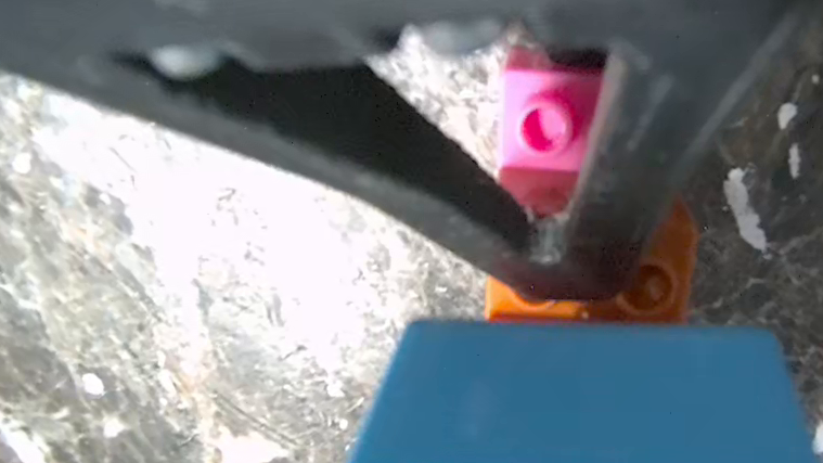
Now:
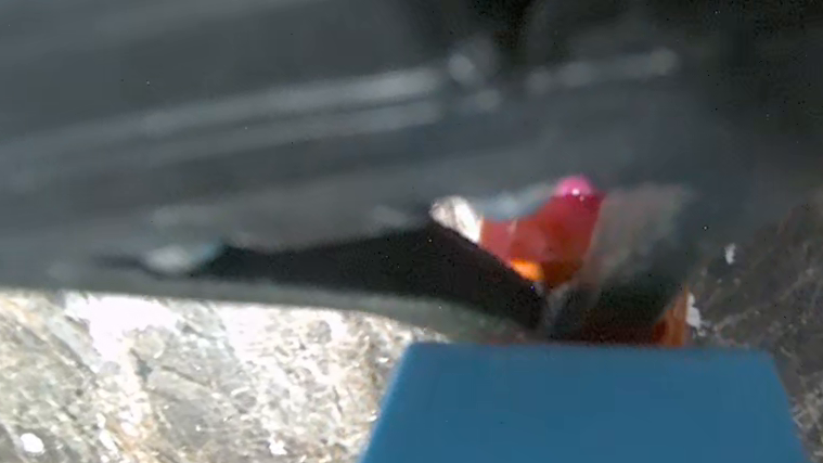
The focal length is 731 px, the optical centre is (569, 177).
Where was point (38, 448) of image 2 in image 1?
[98, 389]
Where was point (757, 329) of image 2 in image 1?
out of view
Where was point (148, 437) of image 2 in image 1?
[206, 377]
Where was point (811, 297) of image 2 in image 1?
out of view
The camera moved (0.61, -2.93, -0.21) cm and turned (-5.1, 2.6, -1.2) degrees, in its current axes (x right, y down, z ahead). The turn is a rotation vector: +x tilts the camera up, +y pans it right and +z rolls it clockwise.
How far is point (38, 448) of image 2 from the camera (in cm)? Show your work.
Same point in image 1: (98, 389)
Lens distortion: small, but non-square pixels can throw off triangulation
Depth ≈ 16.4 cm
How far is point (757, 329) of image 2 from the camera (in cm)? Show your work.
Same point in image 1: out of view, so can't triangulate
Depth ≈ 16.1 cm
